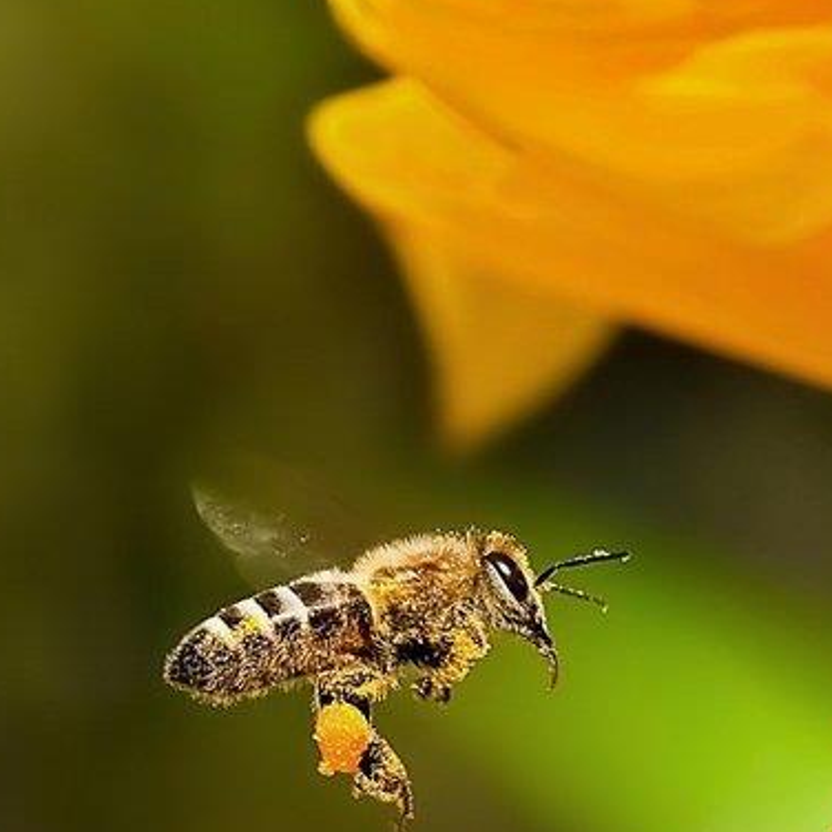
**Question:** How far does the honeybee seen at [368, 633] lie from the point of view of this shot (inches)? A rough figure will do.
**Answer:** It's 5 inches away.

